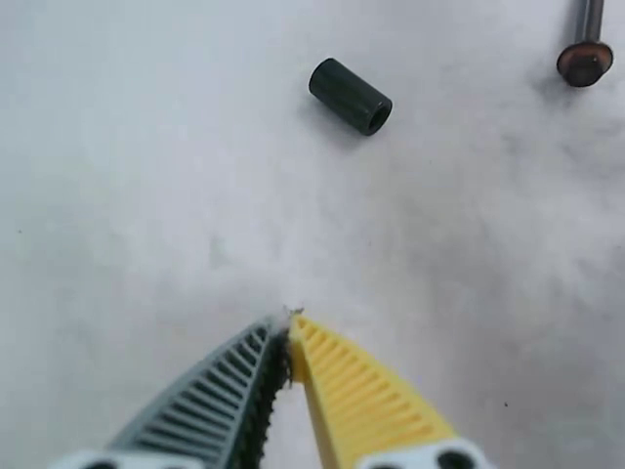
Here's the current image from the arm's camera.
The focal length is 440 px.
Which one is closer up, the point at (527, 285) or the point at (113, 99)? The point at (527, 285).
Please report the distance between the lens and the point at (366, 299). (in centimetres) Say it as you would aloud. Seventeen centimetres.
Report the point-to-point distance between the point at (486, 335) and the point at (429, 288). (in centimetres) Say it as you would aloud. Three centimetres.
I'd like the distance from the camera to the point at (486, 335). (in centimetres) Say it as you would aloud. Sixteen centimetres.
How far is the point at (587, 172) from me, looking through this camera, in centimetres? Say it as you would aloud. Eighteen centimetres.
